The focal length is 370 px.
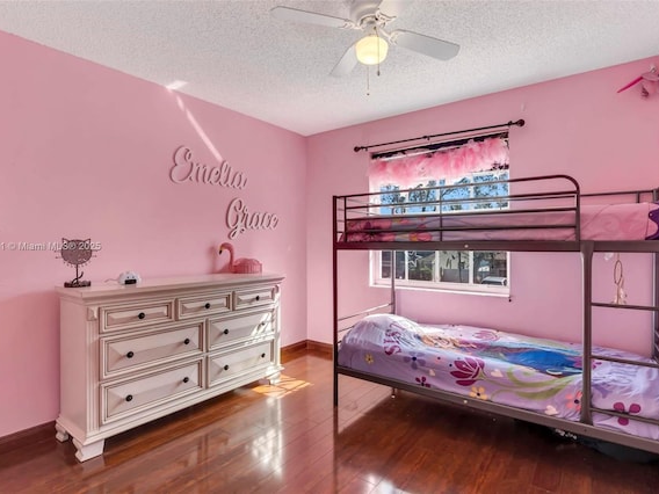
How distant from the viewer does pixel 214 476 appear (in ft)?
6.86

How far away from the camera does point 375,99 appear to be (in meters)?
3.46

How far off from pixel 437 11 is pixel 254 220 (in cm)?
255

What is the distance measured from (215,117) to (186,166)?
605mm

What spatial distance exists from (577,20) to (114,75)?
322 centimetres

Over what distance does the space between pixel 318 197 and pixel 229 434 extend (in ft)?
9.22

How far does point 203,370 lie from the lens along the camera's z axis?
9.38ft

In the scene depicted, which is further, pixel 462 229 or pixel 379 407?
pixel 379 407

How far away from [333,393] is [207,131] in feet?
8.66

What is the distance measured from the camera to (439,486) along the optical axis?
2.01 m

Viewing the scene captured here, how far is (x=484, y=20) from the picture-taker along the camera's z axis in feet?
7.37

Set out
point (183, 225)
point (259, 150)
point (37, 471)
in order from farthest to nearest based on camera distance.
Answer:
point (259, 150)
point (183, 225)
point (37, 471)

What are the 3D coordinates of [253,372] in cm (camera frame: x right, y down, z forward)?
(-67, 111, 324)

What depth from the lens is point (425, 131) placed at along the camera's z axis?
3741mm

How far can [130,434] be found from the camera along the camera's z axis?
2.53 metres

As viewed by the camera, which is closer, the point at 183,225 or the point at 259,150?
the point at 183,225

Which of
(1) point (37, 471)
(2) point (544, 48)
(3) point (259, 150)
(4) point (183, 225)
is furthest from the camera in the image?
(3) point (259, 150)

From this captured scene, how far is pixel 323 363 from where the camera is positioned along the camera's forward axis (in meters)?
4.02

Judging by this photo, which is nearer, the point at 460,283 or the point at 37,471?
the point at 37,471

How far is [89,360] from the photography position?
2254 mm

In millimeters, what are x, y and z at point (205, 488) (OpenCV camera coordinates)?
(-667, 1305, 1984)

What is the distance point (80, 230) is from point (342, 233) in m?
1.95

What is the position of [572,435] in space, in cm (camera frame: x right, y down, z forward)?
(159, 123, 244)
